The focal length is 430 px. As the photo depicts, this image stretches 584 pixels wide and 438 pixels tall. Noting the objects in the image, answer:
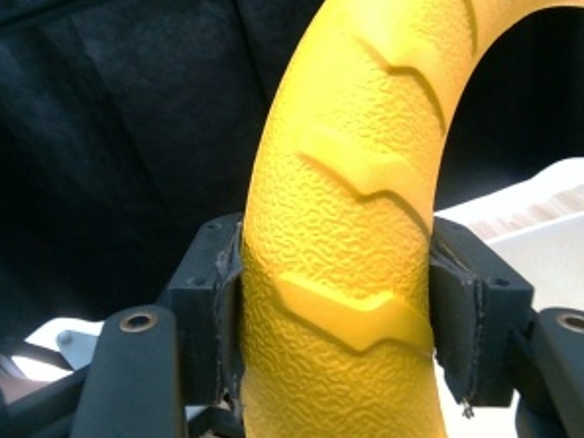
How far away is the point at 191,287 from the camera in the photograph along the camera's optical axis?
7.3cm

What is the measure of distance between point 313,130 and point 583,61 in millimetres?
1391

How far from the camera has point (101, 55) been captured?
3.243 ft

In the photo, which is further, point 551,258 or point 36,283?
point 36,283

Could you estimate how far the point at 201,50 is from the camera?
1035mm

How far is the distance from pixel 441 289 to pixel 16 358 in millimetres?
1478

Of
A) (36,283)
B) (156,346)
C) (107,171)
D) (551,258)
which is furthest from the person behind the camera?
(36,283)

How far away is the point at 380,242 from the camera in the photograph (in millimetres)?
79

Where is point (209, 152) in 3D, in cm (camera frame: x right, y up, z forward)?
(-22.1, 17.9, 114.8)

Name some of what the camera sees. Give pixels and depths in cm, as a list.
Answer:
- tread [341,313]: 7.7 cm

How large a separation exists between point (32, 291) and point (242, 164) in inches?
30.22

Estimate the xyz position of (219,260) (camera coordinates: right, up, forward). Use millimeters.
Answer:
(-14, -8, 83)

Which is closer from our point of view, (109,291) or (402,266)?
(402,266)

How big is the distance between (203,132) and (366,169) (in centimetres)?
109.4

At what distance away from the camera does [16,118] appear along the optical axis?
1.036 m

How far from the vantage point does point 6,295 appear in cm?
130.0

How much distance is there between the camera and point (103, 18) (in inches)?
37.51

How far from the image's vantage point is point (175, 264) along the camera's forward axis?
1.295 metres
